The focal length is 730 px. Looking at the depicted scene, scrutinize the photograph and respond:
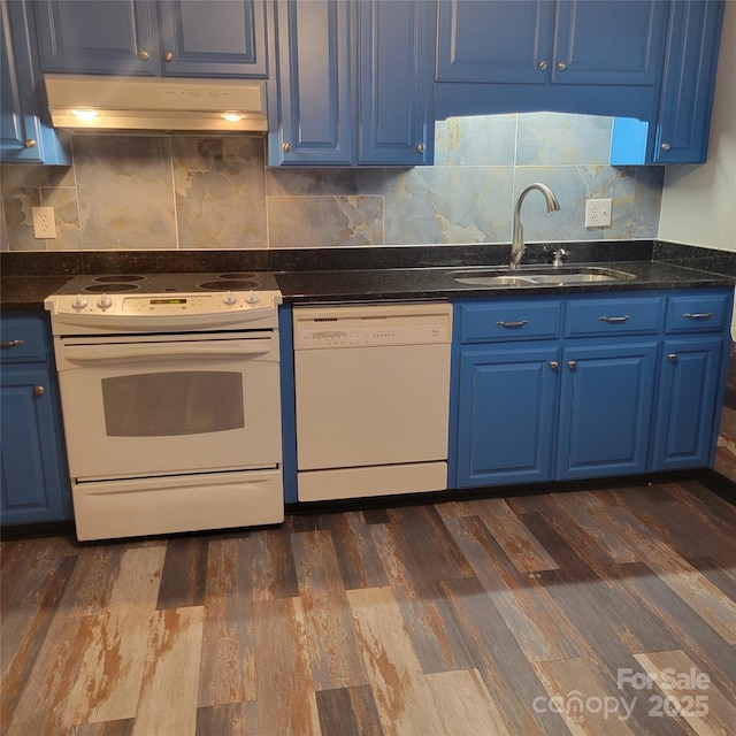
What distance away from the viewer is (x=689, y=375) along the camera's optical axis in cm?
303

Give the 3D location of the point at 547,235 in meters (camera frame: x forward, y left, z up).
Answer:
(3.36, -0.83, 0.61)

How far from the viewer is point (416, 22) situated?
106 inches

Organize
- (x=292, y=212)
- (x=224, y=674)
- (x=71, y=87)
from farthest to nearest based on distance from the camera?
1. (x=292, y=212)
2. (x=71, y=87)
3. (x=224, y=674)

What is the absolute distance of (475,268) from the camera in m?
3.27

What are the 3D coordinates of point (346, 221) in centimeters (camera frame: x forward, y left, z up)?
(315, 9, 63)

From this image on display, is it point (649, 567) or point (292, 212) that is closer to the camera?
point (649, 567)

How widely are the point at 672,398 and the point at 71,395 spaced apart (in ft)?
7.66

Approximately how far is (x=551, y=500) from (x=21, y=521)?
2.04 metres

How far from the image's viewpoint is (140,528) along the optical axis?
2650 millimetres

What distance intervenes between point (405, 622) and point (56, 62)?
85.8 inches

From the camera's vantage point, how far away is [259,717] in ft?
5.99

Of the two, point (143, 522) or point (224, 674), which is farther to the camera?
point (143, 522)

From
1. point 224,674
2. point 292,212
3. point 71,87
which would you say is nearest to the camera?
point 224,674

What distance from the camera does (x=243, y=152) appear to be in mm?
3002

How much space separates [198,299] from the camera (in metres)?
2.55

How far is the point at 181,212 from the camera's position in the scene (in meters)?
3.02

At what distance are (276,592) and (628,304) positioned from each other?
5.66ft

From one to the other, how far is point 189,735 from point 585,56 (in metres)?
2.70

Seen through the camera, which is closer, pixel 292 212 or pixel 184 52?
pixel 184 52

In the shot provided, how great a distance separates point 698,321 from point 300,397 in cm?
164

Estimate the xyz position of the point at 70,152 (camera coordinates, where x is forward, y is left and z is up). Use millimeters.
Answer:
(2889, 1174, 851)

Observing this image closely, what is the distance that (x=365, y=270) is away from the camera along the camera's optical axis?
3170 millimetres
